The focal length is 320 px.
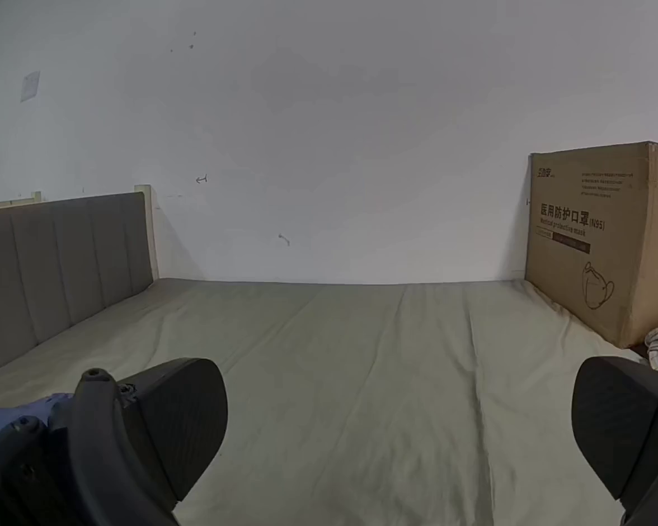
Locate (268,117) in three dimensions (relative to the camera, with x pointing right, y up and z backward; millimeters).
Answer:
(-236, 508, -1057)

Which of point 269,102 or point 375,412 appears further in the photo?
point 269,102

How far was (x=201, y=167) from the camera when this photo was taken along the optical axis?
3.730 ft

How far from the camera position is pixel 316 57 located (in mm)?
974

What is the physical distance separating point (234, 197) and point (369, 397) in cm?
88.2

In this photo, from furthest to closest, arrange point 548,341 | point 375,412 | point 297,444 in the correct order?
point 548,341 → point 375,412 → point 297,444

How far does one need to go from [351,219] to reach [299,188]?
0.715ft

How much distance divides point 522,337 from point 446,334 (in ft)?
0.63

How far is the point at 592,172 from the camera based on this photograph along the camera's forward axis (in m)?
0.61

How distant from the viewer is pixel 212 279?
1.26m

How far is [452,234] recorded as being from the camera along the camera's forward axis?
1.09 m

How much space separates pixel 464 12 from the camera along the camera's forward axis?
0.84 meters

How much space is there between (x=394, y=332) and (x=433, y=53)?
94.7 cm

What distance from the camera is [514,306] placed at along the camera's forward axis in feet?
2.77

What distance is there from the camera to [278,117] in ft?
3.45

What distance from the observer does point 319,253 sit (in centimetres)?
116.6

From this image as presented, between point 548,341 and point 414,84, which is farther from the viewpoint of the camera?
point 414,84

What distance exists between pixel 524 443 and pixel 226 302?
891 millimetres

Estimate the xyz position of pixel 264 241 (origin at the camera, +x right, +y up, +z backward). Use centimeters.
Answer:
(-24.2, 7.4, -118.1)

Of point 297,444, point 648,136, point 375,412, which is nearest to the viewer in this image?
point 297,444

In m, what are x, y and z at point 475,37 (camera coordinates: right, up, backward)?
(0.507, 0.824, -0.866)

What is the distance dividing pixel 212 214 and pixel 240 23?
74.3cm
